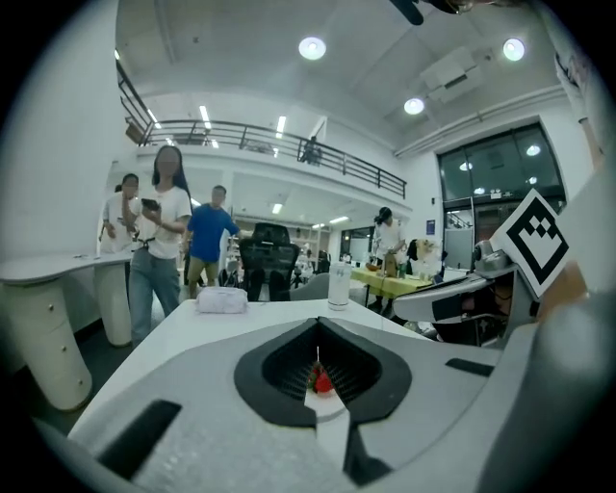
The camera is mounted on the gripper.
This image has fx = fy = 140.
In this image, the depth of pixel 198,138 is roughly 8 feet.
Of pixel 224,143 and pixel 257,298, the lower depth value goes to pixel 257,298.
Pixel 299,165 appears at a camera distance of 10 feet.
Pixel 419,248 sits 13 feet from the camera.
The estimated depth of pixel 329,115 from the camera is 12 feet.
